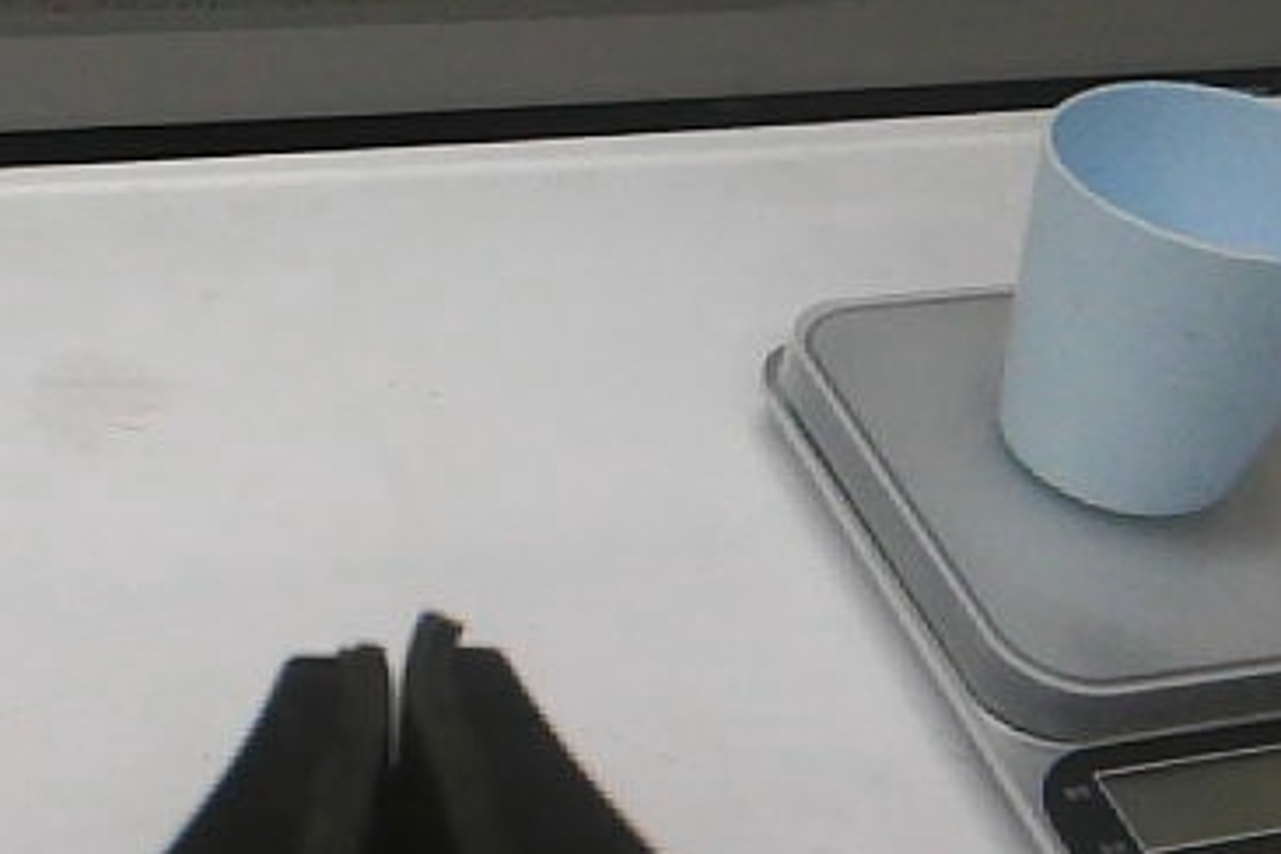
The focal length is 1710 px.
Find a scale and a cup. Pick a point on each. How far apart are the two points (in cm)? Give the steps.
Scale: pixel (1233, 708), depth ≈ 38.2 cm
Cup: pixel (1139, 260), depth ≈ 36.7 cm
Offset in the image plane ≈ 10.2 cm
Depth offset = 38.2 - 36.7 = 1.5 cm
Total distance = √(offset in the image plane² + depth offset²) = √(10.2² + 1.5²) = 10.3 cm
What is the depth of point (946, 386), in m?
0.452
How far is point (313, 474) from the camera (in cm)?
46.9
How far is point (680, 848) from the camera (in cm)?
37.4
